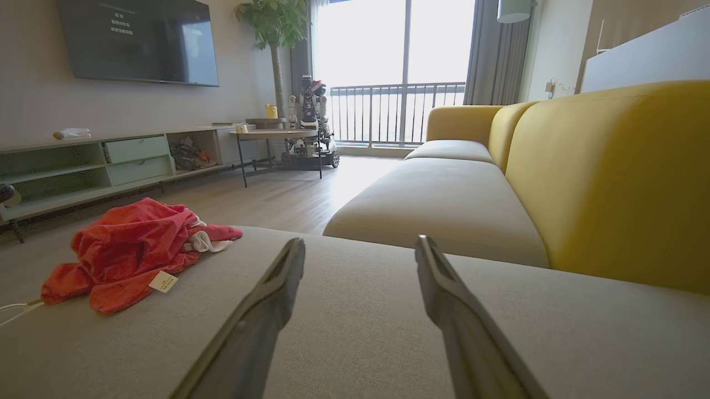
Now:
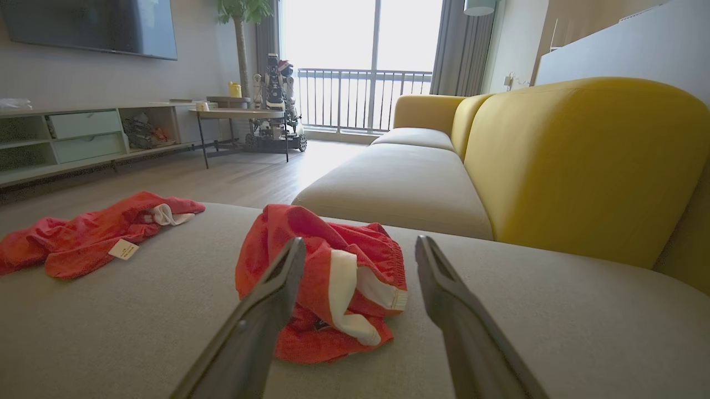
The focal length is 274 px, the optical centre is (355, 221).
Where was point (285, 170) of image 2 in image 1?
[319, 187]
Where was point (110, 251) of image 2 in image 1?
[150, 284]
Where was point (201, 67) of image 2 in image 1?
[240, 92]
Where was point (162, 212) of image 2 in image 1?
[201, 239]
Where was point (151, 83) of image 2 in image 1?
[196, 109]
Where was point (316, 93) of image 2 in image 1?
[348, 110]
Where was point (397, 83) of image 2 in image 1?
[429, 95]
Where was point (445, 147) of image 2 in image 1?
[484, 159]
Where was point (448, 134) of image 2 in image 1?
[485, 145]
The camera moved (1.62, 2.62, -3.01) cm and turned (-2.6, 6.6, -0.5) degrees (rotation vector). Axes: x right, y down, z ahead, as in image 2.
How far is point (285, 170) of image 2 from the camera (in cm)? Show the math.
In image 1: (319, 187)
Lens distortion: small
Without the rotation = (319, 187) rotated by (2.6, -6.6, 0.5) degrees = (286, 173)
Parallax in y = 173 − 170 = 3 px, too small to triangulate
Depth ≈ 242.6 cm
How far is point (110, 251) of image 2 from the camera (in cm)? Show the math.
In image 1: (150, 284)
Lens distortion: too large to triangulate
Depth ≈ 38.5 cm
